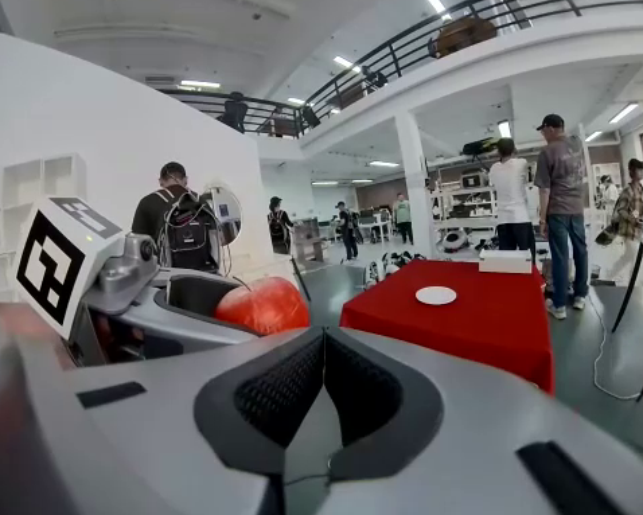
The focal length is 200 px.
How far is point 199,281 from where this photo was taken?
0.182 m

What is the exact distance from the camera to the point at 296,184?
5494 mm

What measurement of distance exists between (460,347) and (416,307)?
0.238 m

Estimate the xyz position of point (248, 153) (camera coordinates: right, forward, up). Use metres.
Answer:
(-0.818, 1.991, 1.118)

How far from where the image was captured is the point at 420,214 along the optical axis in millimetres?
2574

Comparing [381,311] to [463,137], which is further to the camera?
[463,137]

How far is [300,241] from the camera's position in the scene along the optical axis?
562.9 centimetres

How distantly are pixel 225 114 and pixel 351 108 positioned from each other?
2534mm

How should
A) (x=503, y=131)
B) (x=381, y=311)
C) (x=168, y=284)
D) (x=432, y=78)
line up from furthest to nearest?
1. (x=503, y=131)
2. (x=432, y=78)
3. (x=381, y=311)
4. (x=168, y=284)

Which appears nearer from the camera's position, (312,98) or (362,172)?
(312,98)

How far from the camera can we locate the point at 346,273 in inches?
149.90

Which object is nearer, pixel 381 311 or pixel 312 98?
pixel 381 311

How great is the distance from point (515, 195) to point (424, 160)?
1.380 metres

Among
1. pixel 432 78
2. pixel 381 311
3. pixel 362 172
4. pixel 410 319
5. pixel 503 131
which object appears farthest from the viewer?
pixel 362 172

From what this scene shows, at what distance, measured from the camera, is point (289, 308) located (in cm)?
17.2

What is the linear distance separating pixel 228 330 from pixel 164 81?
740.9 centimetres

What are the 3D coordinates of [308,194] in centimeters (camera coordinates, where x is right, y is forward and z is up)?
(-38.3, 570.7, 183.3)

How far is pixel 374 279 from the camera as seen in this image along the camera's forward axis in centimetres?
253.6

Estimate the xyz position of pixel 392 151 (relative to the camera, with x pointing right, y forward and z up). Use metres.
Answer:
(1.919, 4.867, 2.866)

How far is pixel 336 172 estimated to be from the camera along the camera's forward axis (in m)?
5.843

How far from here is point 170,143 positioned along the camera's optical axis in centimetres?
140.2

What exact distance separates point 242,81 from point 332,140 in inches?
182.09

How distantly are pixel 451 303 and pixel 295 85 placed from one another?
7.761m
